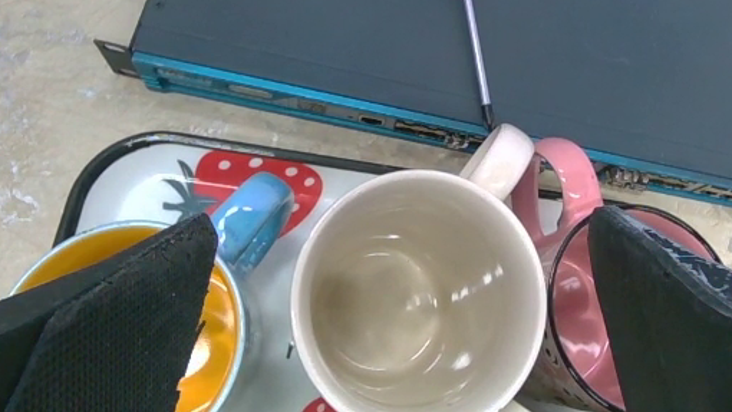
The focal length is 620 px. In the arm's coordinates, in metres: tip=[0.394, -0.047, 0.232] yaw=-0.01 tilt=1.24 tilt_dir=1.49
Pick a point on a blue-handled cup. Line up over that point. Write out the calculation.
Blue-handled cup: at (249, 218)
Where the gripper would land: (347, 309)
Error right in the image ~ -0.048 m
Error up in the image ~ 0.027 m
Image right, in the arm's axes = (cos(yaw), sin(yaw)) = (cos(-0.01), sin(-0.01)) = (1.000, -0.010)
Image up, in the arm's axes = (-sin(yaw), cos(yaw)) = (0.010, 1.000)
Move = error right * image right + error up * image up = -0.048 * (1.000, -0.010) + 0.027 * (0.010, 1.000) = (-0.048, 0.027) m
Goal = tip + move = (0.394, -0.047) + (-0.048, 0.027) = (0.346, -0.020) m
Distance to move = sqrt((-0.048)**2 + 0.027**2) = 0.055 m
Lined up to begin with (within 0.02 m)? 0.055 >= 0.02, so no
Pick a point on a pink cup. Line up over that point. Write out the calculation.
Pink cup: at (574, 379)
Where the gripper would land: (347, 309)
Error right in the image ~ 0.078 m
Error up in the image ~ -0.035 m
Image right, in the arm's axes = (cos(yaw), sin(yaw)) = (cos(-0.01), sin(-0.01)) = (1.000, -0.010)
Image up, in the arm's axes = (-sin(yaw), cos(yaw)) = (0.010, 1.000)
Move = error right * image right + error up * image up = 0.078 * (1.000, -0.010) + (-0.035) * (0.010, 1.000) = (0.078, -0.036) m
Goal = tip + move = (0.394, -0.047) + (0.078, -0.036) = (0.472, -0.083) m
Distance to move = sqrt(0.078**2 + (-0.036)**2) = 0.086 m
Lined up to begin with (within 0.02 m)? 0.086 >= 0.02, so no
